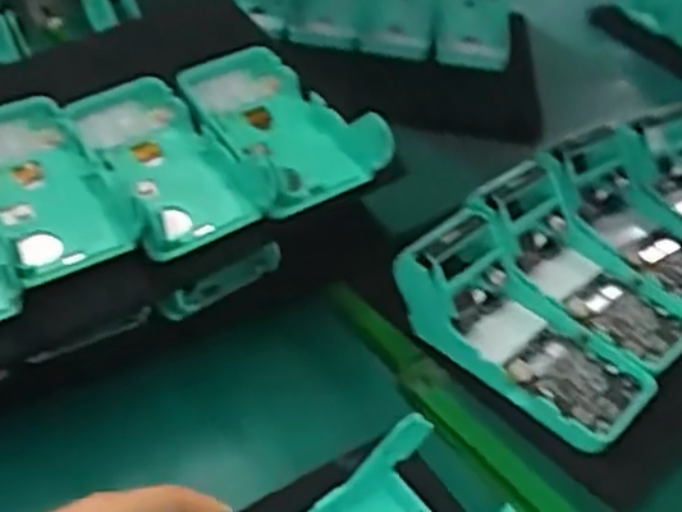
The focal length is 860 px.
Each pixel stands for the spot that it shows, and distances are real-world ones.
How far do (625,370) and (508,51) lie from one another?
1.535 ft

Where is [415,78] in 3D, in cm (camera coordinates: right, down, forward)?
(8.1, -19.5, 94.1)

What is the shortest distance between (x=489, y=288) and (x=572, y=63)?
489 mm

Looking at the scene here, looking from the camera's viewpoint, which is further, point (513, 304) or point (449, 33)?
point (449, 33)

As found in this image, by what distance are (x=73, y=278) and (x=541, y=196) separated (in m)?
0.334

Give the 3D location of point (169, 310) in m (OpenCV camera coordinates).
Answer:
(-0.112, 0.035, 0.556)

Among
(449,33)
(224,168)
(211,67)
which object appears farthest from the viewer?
(449,33)

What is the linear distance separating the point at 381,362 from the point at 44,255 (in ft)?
0.763

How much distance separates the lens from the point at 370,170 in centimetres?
55.0

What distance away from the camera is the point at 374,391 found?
58.3 centimetres

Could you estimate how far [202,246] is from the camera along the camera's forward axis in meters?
0.534

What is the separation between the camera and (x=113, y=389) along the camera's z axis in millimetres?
558

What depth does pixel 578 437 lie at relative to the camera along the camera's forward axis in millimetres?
524

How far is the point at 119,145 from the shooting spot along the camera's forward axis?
1.868 feet

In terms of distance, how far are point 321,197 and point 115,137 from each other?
0.500ft

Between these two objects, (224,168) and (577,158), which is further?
(577,158)

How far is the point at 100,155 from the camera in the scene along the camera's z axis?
551mm

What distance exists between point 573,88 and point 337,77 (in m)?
0.300

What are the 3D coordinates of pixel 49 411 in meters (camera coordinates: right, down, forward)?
(-0.183, 0.098, 0.535)

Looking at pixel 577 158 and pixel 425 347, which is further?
pixel 577 158

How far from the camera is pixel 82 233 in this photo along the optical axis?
0.516 meters

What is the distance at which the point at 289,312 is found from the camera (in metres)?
0.591

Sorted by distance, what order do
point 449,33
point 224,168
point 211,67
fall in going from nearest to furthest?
point 224,168, point 211,67, point 449,33
